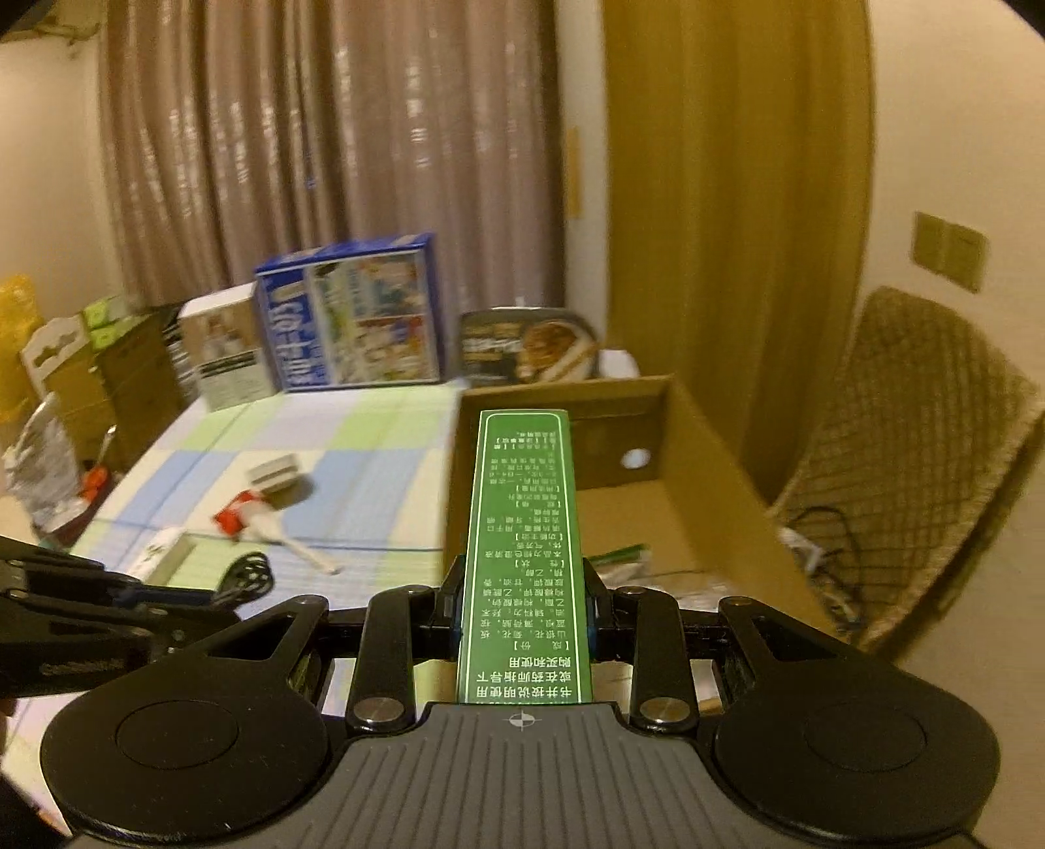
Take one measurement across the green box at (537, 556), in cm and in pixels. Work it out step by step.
Physical size ≈ 2.7 cm
Edge pixels: (466, 556), (581, 556)
Size in pixels = 581 − 466 = 115 px
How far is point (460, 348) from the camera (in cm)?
69.7
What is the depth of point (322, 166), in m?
1.297
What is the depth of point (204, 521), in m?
0.513
